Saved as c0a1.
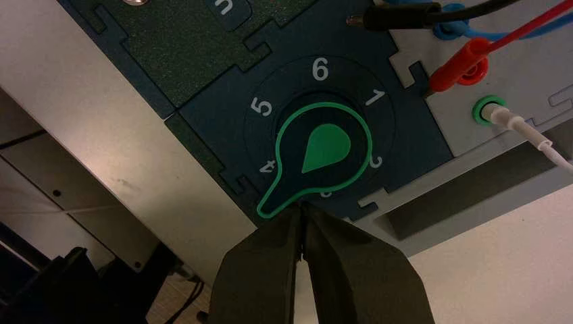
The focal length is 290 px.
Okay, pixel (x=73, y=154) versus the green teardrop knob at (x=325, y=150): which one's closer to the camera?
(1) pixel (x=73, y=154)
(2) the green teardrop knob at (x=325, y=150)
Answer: 2
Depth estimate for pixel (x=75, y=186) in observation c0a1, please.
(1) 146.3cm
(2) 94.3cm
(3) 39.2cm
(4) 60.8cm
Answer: 3
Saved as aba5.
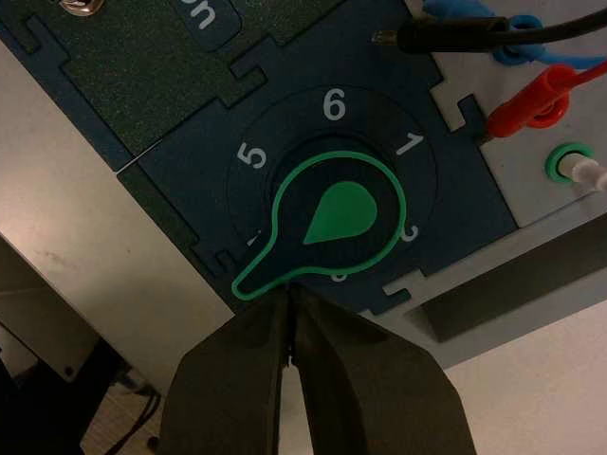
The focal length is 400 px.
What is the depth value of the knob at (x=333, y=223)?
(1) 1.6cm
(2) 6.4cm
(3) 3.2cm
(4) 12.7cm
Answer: 4
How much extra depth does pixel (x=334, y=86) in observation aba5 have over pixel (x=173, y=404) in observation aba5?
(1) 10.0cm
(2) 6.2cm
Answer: 2
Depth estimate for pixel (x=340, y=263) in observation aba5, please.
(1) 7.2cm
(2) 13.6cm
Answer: 2
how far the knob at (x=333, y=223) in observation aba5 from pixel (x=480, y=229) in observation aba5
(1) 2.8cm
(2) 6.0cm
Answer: 2
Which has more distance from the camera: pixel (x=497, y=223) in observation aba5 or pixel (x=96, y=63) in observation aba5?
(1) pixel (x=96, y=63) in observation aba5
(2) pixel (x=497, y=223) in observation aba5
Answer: 2
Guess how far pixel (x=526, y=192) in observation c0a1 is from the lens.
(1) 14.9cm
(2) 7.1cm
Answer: 1
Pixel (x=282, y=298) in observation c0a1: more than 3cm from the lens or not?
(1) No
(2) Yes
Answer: 2
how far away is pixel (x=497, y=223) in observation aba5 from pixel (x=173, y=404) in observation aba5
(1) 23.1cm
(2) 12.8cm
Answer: 2
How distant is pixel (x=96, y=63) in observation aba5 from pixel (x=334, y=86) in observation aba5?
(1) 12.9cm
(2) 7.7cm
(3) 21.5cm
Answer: 2
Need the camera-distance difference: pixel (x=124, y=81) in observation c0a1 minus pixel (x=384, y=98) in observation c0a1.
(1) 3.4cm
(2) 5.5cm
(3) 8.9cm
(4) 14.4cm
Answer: 3
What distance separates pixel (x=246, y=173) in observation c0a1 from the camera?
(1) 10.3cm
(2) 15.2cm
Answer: 2
